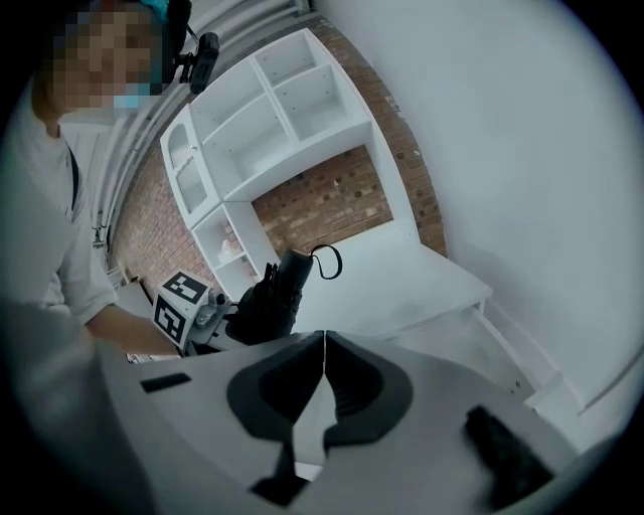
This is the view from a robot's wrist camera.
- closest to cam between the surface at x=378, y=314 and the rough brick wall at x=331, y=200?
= surface at x=378, y=314
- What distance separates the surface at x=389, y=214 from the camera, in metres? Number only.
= 0.830
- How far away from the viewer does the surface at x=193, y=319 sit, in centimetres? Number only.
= 15.3
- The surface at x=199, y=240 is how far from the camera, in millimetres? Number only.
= 691
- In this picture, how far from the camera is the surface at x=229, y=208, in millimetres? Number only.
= 636
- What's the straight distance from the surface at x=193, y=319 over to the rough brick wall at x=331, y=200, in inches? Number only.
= 32.7
